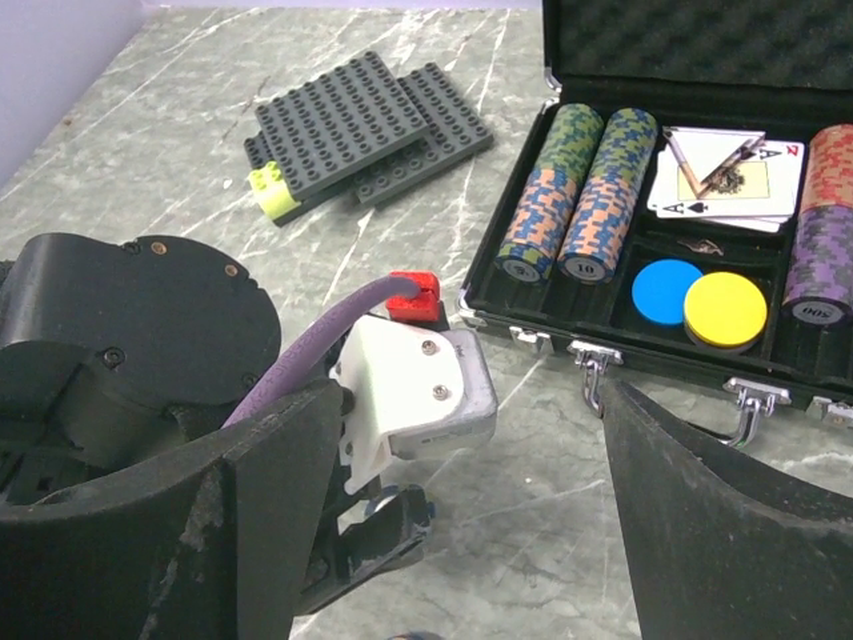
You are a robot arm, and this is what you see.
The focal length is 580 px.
- For alignment with the blue disc at (665, 279), is a rightward move of the end effector required? Reply YES or NO.
= YES
- What's the fingertip-to-target distance if the target is the poker chip at (607, 203) (mm)? Digits only.
= 278
- Is the yellow disc at (725, 303) found on the right side of the jaws from the camera's view? Reply YES or NO.
= YES
- Along the approach direction, how far is the yellow disc at (725, 303) past the fingertips (mm)? Digits only.
= 163
- Tell me how much farther the gripper must advance to line up with the blue disc at (665, 279). [mm] Digits only.
= 194
